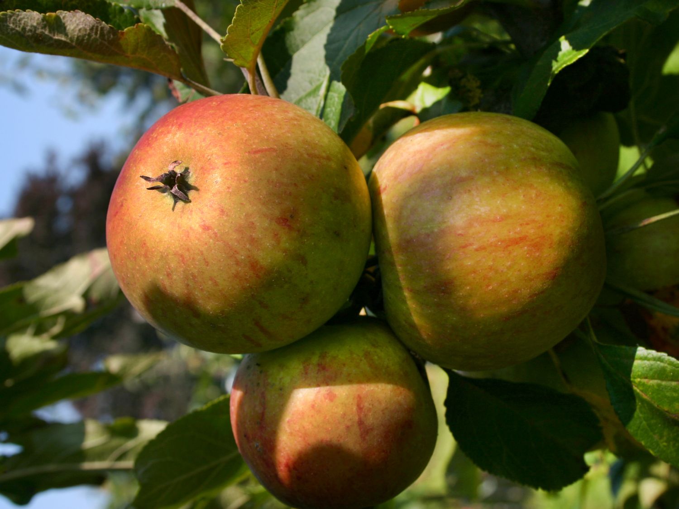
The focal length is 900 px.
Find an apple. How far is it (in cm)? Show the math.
Location: (238, 225)
Endpoints: (116, 273), (362, 173)
Size in pixels = √((362 − 116)² + (273 − 173)²) = 266 px
True size ≈ 7.5 cm
Distance = focal length × true size / size in pixels = 900 × 7.5 / 266 = 25.4 cm
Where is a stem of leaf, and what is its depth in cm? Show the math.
Location: (267, 77)
Endpoints: (257, 55), (276, 97)
Size in pixels = √((276 − 257)² + (97 − 55)²) = 46 px
True size ≈ 1.6 cm
Distance = focal length × true size / size in pixels = 900 × 1.6 / 46 = 31.3 cm
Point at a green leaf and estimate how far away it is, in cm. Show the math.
Location: (521, 430)
Endpoints: (445, 402), (584, 453)
Size in pixels = √((584 − 445)² + (453 − 402)²) = 148 px
True size ≈ 5.0 cm
Distance = focal length × true size / size in pixels = 900 × 5.0 / 148 = 30.4 cm
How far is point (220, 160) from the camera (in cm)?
25.2
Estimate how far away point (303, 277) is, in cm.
25.4
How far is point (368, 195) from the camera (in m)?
0.273
